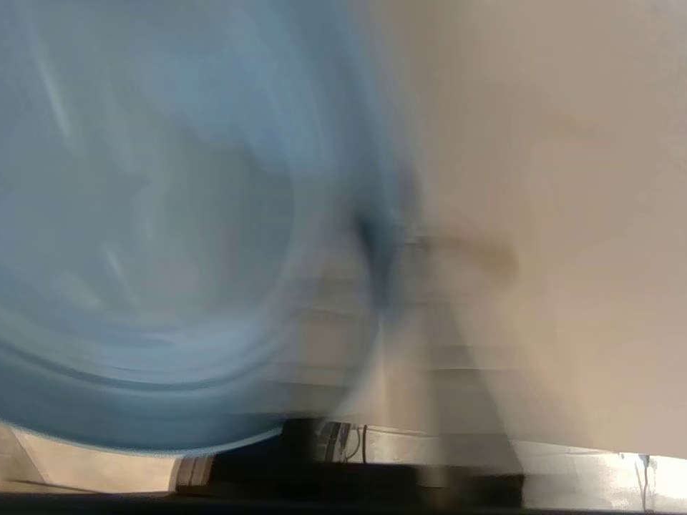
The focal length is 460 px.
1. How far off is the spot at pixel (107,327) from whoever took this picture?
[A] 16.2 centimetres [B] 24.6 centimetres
A
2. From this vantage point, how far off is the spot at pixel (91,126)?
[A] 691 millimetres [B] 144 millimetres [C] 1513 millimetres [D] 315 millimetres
B
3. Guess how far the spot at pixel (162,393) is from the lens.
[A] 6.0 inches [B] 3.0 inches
A
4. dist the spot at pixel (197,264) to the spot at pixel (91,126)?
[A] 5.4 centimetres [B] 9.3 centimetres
A
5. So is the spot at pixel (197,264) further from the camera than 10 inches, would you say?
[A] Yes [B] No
B
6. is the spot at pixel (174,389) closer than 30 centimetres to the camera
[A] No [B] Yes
B
